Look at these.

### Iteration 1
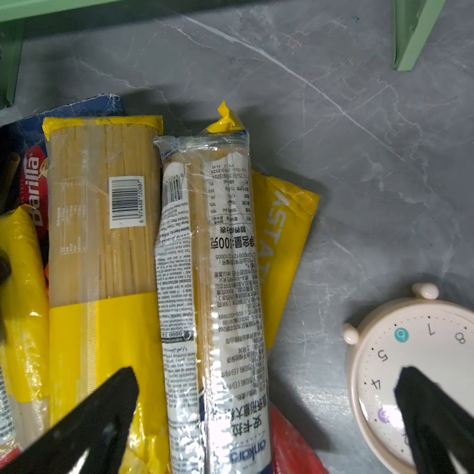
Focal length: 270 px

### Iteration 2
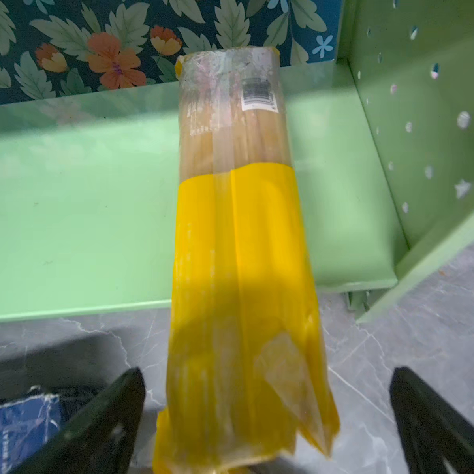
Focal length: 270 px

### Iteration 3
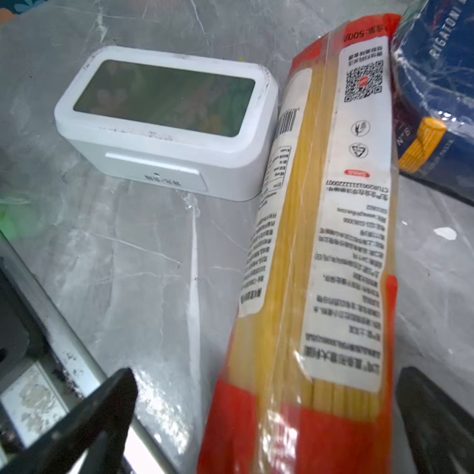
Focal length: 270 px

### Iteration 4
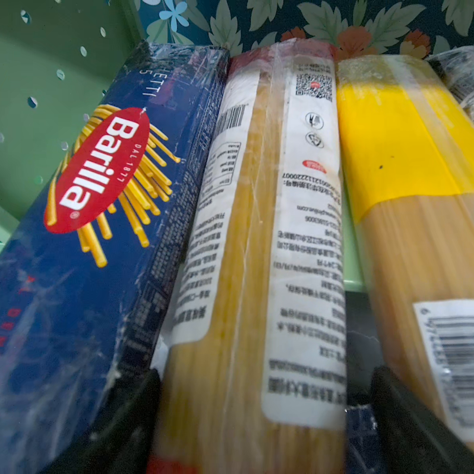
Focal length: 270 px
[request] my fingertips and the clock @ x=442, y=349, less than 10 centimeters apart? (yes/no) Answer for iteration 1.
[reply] no
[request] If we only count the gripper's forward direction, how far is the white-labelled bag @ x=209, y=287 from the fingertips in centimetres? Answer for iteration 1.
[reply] 8.7
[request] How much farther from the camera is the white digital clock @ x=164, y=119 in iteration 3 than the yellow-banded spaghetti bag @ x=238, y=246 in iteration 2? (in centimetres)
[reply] 3.5
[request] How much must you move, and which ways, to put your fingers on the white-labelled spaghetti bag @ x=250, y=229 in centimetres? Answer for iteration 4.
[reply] 0.4 to the left / 3.8 up / 3.6 forward
